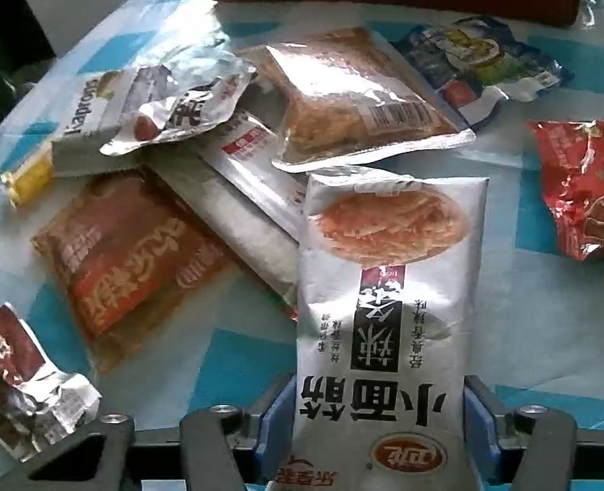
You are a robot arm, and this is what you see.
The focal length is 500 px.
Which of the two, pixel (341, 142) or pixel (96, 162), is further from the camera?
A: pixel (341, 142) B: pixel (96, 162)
B
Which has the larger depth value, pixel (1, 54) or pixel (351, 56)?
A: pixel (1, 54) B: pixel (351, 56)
A
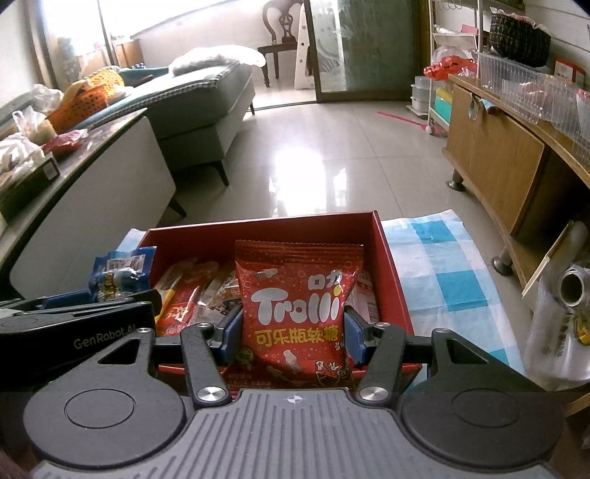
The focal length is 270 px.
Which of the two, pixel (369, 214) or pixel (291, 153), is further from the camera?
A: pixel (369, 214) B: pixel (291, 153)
B
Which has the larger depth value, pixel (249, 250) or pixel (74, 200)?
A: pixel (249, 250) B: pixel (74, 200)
B
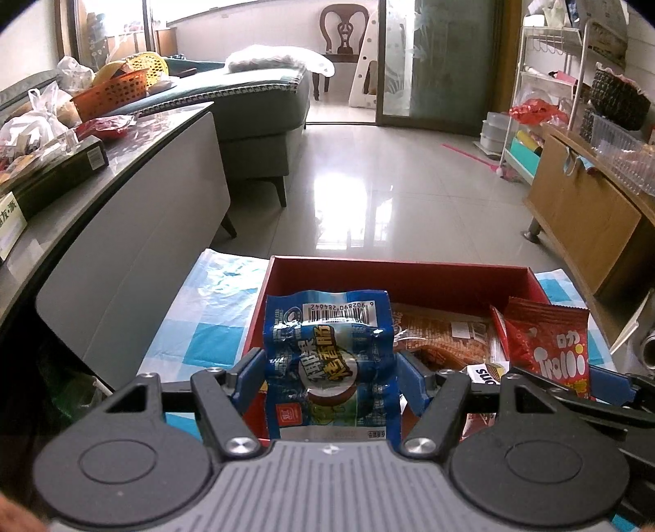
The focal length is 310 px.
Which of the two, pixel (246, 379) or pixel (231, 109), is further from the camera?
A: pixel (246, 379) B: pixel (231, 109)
B
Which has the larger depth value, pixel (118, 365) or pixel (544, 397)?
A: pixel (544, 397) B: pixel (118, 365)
B
